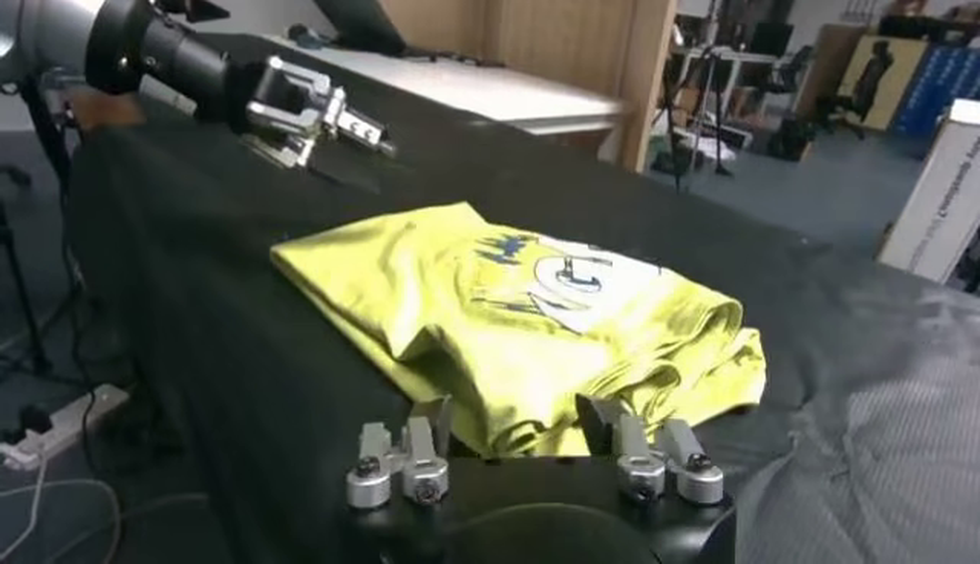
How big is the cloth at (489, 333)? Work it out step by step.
Physical size ≈ 30.1 cm
Endpoints: (280, 266), (726, 410)
Apparent size = √((726 - 280)² + (410 - 266)²) = 469 px
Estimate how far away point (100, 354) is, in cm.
133.0
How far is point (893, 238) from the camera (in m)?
1.003
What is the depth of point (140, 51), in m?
0.288
